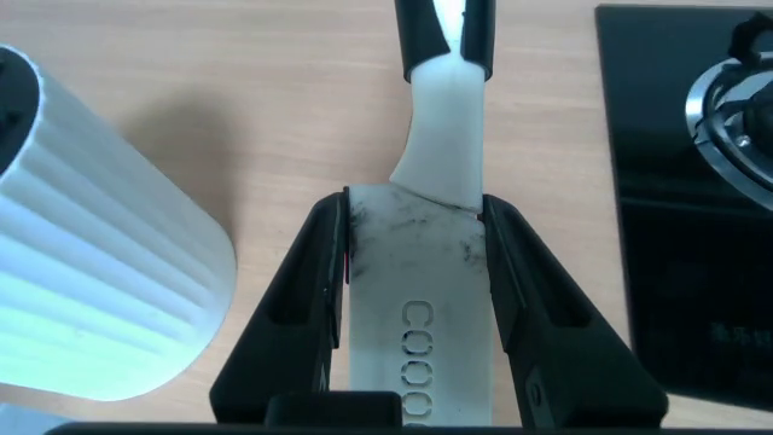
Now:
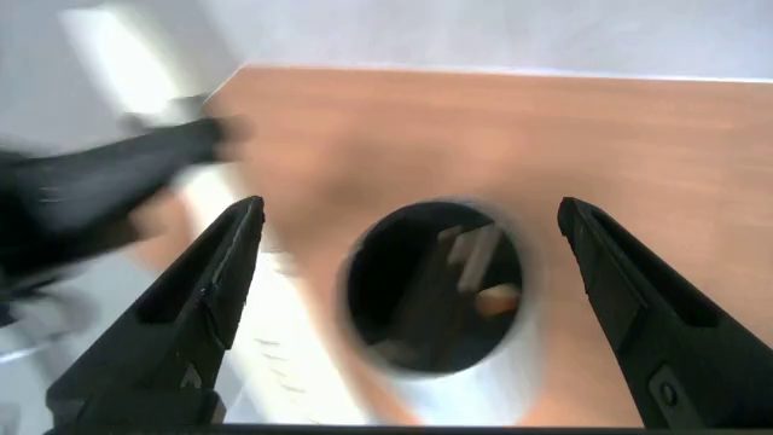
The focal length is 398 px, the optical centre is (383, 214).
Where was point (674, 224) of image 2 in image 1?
[374, 116]
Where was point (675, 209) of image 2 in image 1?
[377, 102]
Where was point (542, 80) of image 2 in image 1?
out of view
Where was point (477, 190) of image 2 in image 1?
[179, 105]
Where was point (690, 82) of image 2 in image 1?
out of view
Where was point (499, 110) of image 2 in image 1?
[213, 17]
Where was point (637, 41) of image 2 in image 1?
out of view
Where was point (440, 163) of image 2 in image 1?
[137, 80]
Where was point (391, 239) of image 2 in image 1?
out of view
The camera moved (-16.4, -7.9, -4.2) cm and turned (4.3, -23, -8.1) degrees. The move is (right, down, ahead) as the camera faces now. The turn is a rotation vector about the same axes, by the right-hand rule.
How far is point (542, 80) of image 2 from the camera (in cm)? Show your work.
Match in image 1: out of view, so can't triangulate
Depth ≈ 69.6 cm
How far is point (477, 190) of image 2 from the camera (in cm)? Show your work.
Match in image 1: (179, 105)
Lens distortion: small
Without the rotation = (179, 105) rotated by (-4.3, 23, 8.1) degrees = (368, 132)
Shift in x = 368 - 477 = -109 px
Pixels from centre = 368 - 383 = -15 px
Depth = (focal length × move right - pixels from centre × move ahead) / shift = (398 × (-16.4) - (-15) × (-4.2)) / (-109) = (-6527.2 - 63) / (-109) = -6590.2 / (-109) = 60.5 cm
